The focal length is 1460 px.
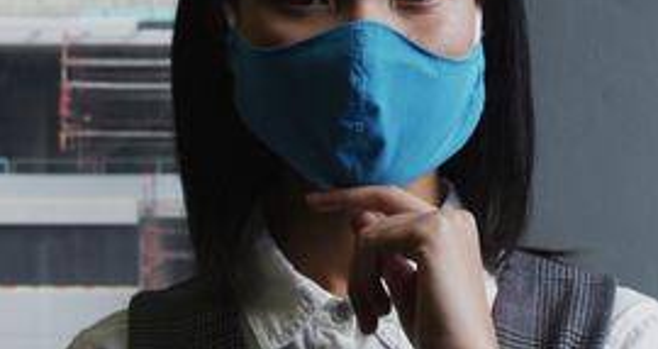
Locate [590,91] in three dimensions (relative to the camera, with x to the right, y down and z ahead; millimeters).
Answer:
(355, -112, 1961)

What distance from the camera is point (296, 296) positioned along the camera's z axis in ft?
3.15

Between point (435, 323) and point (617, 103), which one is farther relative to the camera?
point (617, 103)

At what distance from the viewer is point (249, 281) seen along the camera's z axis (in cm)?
98

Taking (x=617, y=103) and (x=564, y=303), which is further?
(x=617, y=103)

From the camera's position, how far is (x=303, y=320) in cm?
95

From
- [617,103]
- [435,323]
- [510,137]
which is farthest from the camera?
[617,103]

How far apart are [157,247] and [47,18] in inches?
15.4

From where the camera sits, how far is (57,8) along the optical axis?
2228 mm

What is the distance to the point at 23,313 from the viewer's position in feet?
7.28

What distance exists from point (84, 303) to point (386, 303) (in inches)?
57.3

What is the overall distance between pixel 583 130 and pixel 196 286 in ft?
3.49

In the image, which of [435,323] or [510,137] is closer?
[435,323]

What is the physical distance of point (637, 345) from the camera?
932mm

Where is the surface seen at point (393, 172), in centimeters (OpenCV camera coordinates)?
(4, 0, 91)

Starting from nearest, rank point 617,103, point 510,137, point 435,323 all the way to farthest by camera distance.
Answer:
point 435,323
point 510,137
point 617,103

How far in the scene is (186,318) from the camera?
971 mm

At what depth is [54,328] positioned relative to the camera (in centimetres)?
223

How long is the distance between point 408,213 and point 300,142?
9cm

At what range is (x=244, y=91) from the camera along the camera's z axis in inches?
36.8

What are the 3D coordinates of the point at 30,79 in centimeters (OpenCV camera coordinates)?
(-45, -15, 223)

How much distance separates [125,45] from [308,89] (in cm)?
139

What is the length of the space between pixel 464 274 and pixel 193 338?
0.67 ft
